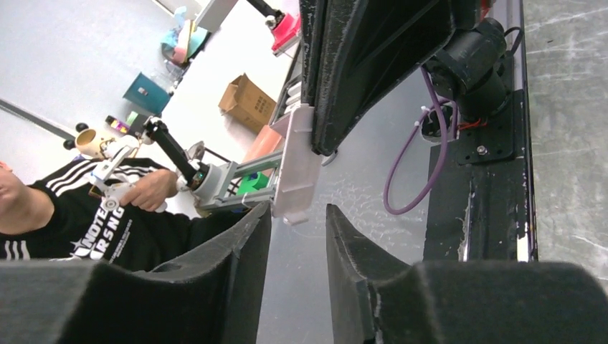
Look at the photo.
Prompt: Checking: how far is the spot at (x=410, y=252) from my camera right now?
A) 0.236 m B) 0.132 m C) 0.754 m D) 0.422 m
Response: D)

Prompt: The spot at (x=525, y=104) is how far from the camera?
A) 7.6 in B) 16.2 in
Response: B)

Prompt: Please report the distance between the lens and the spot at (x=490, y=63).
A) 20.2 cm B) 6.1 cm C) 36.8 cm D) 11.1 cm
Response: C)

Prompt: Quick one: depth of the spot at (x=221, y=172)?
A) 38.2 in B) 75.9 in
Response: A)

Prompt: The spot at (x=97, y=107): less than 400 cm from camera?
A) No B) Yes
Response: B)

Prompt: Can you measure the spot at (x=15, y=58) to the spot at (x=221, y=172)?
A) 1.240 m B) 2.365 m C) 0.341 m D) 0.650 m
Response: B)

